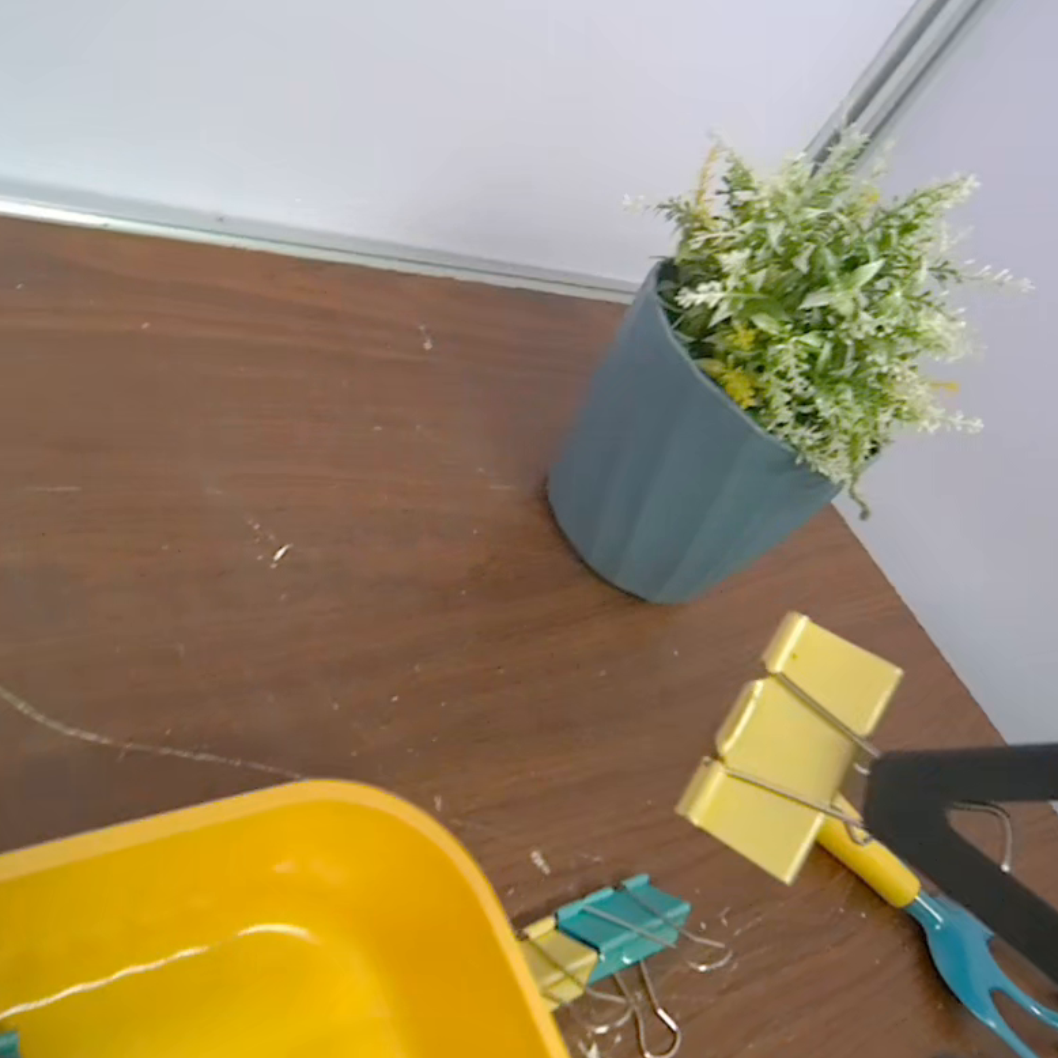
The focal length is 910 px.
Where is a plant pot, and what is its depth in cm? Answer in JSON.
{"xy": [673, 492], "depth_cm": 41.8}
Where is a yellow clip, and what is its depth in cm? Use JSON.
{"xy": [764, 786], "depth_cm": 19.9}
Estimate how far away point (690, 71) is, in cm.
58.4
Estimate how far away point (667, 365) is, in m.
0.394
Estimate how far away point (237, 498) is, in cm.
39.4
